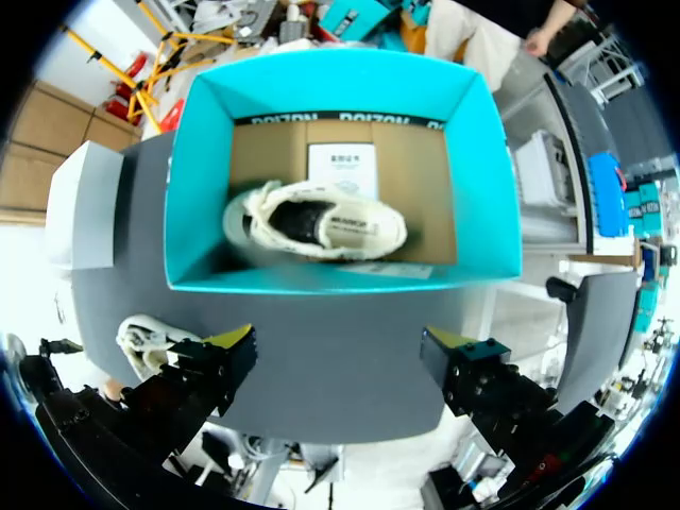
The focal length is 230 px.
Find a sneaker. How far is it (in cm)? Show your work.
Location: (308, 218)
Opposite edges: (310, 257), (321, 184)
Size in the image = √((321 − 310)² + (257 − 184)²) = 74 px
Actual size ≈ 8.3 cm
Distance from the camera = focal length × actual size / size in the image = 230 × 8.3 / 74 = 25.8 cm
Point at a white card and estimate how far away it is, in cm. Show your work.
Location: (345, 165)
Opposite edges: (308, 171), (376, 171)
Size in the image = 376 − 308 = 68 px
Actual size ≈ 11.0 cm
Distance from the camera = focal length × actual size / size in the image = 230 × 11.0 / 68 = 37.2 cm
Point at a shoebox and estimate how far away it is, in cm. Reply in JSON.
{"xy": [249, 130], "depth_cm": 33.7}
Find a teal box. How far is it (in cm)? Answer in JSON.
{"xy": [244, 89], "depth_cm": 24.8}
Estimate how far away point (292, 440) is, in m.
0.353
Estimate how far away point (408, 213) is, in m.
0.345
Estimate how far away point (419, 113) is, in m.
0.307
